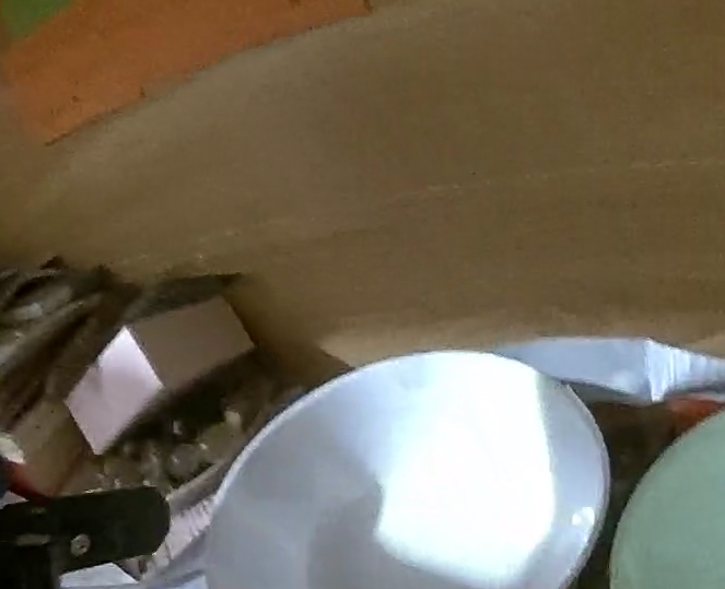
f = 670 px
How far is it from point x=136, y=268 over to point x=431, y=188? In m, please. Number only. Answer: 0.178
how far point x=488, y=59 from point x=250, y=389
In m, please. Number only. Answer: 0.187
Which of point x=136, y=268 and point x=431, y=188 is the camera farther from? Answer: point x=136, y=268
farther from camera: point x=592, y=165 or point x=250, y=389? Answer: point x=250, y=389
What distance is point x=488, y=59 from the camera at? In m, please. Number only. Answer: 0.240
how far between point x=592, y=165 and point x=419, y=405
In m, please. Number only. Answer: 0.119
the depth at point x=419, y=405? In m, please. Number only. Answer: 0.273
